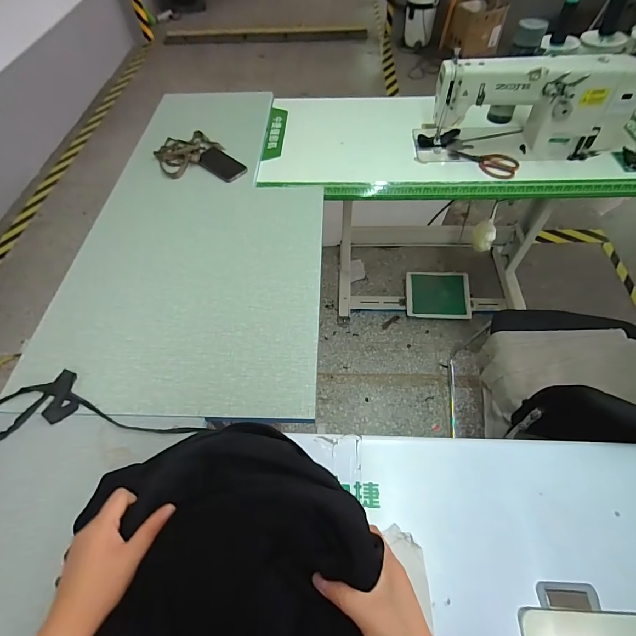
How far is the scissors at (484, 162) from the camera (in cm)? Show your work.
Edge pixels: (448, 152), (519, 166)
True size parallel to the image plane ~ 20.9 cm
Size in the image = sqrt((519 - 448)**2 + (166 - 152)**2) = 72 px
Focal length ~ 360 px
Distance = focal length * true size / size in the image = 360 * 20.9 / 72 = 104.5 cm
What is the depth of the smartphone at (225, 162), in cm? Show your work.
Edge pixels: (202, 152), (240, 177)
True size parallel to the image plane ~ 13.1 cm
Size in the image = sqrt((240 - 202)**2 + (177 - 152)**2) = 45 px
Distance = focal length * true size / size in the image = 360 * 13.1 / 45 = 104.8 cm
